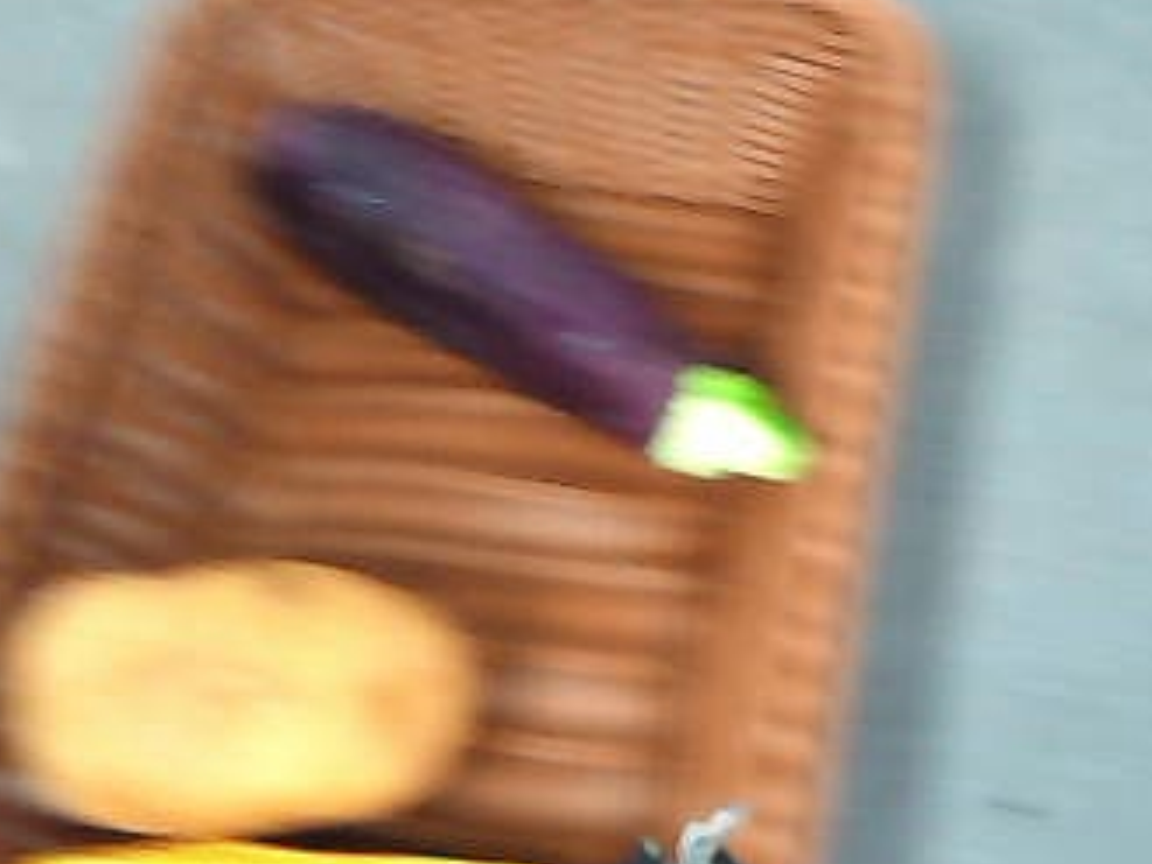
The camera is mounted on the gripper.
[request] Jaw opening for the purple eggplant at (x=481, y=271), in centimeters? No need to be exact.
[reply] 4 cm
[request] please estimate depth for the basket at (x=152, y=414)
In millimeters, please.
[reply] 380 mm
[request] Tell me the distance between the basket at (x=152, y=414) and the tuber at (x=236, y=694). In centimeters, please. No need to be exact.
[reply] 10 cm
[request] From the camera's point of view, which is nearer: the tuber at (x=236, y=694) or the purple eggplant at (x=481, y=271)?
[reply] the tuber
